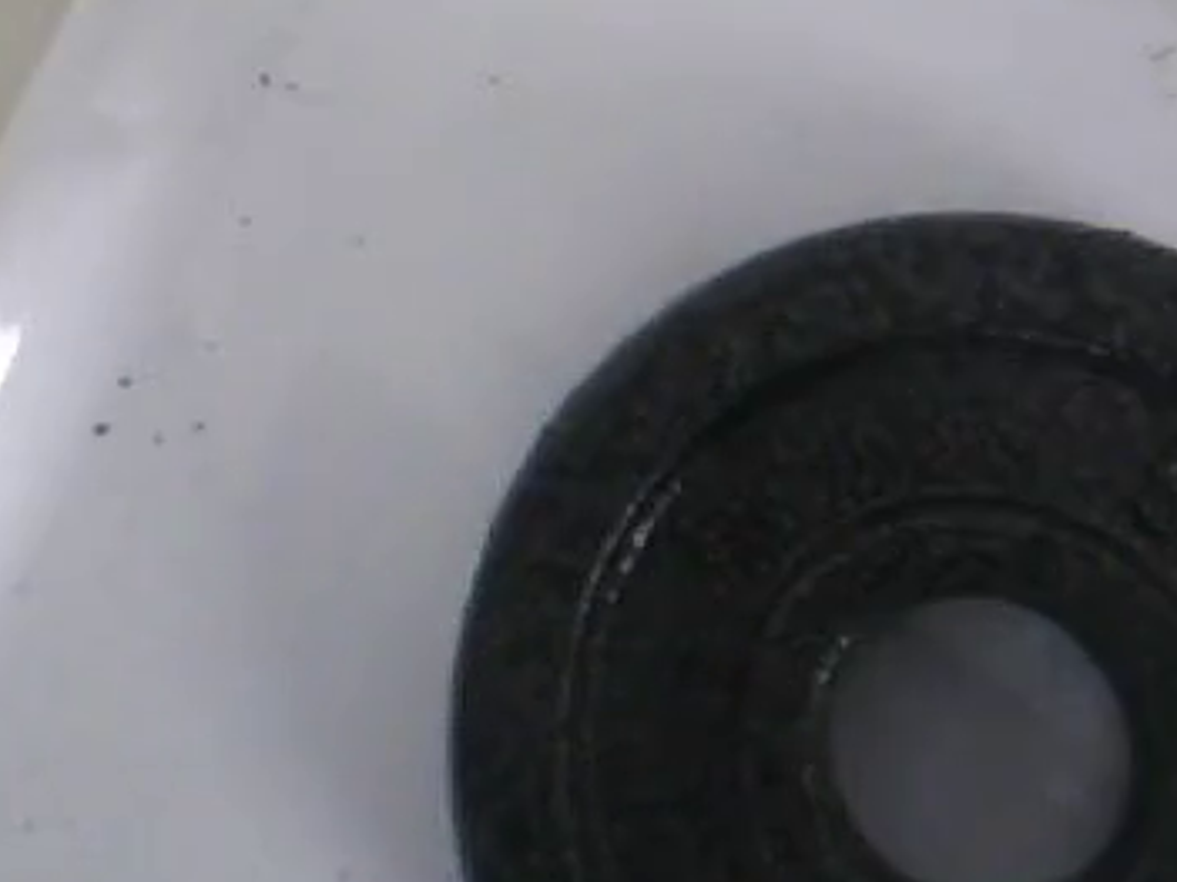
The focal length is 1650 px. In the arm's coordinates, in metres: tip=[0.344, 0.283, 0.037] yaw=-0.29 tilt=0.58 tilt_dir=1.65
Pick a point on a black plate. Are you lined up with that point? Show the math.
Black plate: at (668, 642)
Going straight down, the gripper lands at: (638, 681)
Offset right in the image ≈ 0.002 m
Offset up in the image ≈ 0.003 m
Image right, in the arm's axes = (cos(yaw), sin(yaw)) = (cos(-0.29), sin(-0.29)) = (0.958, -0.286)
Image up, in the arm's axes = (-sin(yaw), cos(yaw)) = (0.286, 0.958)
Move = offset right × image right + offset up × image up = 0.002 × (0.958, -0.286) + 0.003 × (0.286, 0.958) = (0.003, 0.002) m
Target = tip + move = (0.344, 0.283) + (0.003, 0.002) = (0.347, 0.285) m
Distance to move = √(0.003² + 0.002²) = 0.004 m
Lined up (within 0.02 m)? 0.004 < 0.02, so yes
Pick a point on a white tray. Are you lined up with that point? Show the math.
White tray: at (538, 35)
Going straight down, the gripper lands at: (638, 681)
Offset right in the image ≈ -0.015 m
Offset up in the image ≈ 0.063 m
Image right, in the arm's axes = (cos(yaw), sin(yaw)) = (cos(-0.29), sin(-0.29)) = (0.958, -0.286)
Image up, in the arm's axes = (-sin(yaw), cos(yaw)) = (0.286, 0.958)
Move = offset right × image right + offset up × image up = -0.015 × (0.958, -0.286) + 0.063 × (0.286, 0.958) = (0.004, 0.065) m
Target = tip + move = (0.344, 0.283) + (0.004, 0.065) = (0.348, 0.348) m
Distance to move = √(0.004² + 0.065²) = 0.065 m
Lined up (within 0.02 m)? 0.065 ≥ 0.02, so no
